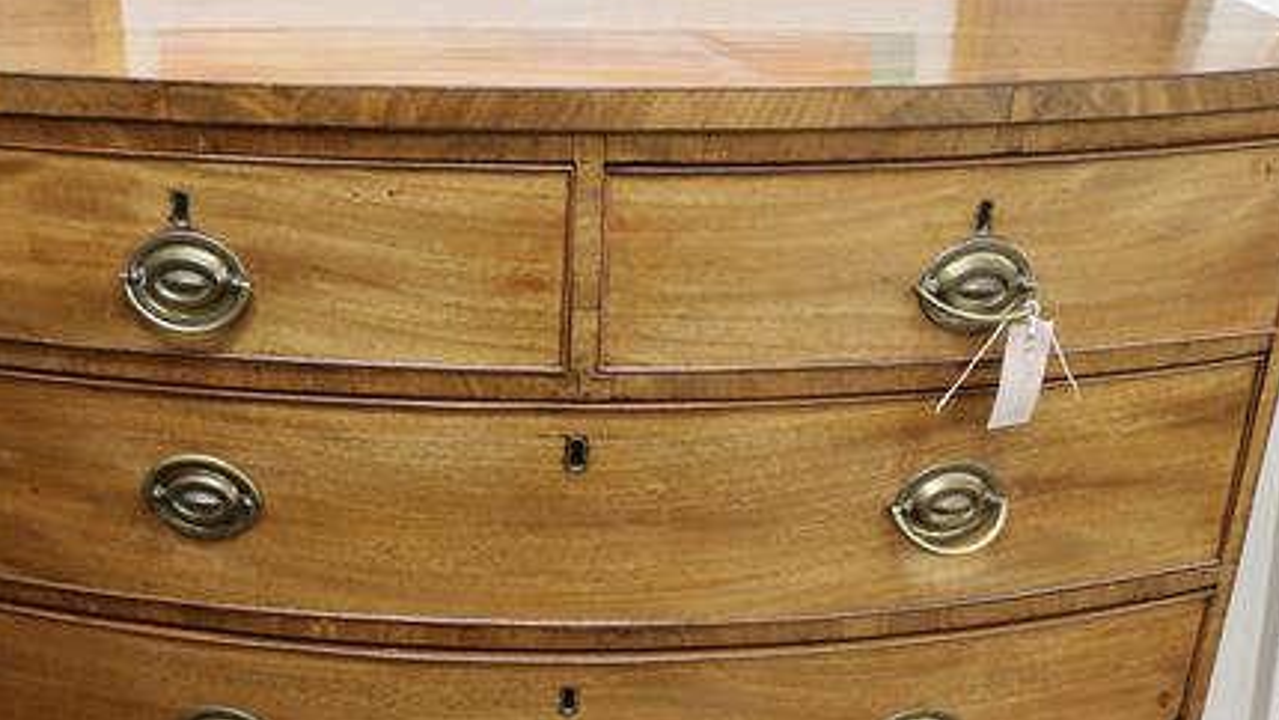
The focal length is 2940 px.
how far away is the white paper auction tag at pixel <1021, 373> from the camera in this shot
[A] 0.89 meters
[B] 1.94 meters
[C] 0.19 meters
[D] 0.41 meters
B
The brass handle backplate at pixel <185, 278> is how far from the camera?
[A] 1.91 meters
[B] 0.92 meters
A
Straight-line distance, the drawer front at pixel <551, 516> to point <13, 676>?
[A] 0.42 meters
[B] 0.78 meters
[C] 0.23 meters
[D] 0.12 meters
A
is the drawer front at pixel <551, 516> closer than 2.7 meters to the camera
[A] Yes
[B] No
A
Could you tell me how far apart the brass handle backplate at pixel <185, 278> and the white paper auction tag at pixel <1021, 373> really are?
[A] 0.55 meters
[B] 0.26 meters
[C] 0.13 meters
A
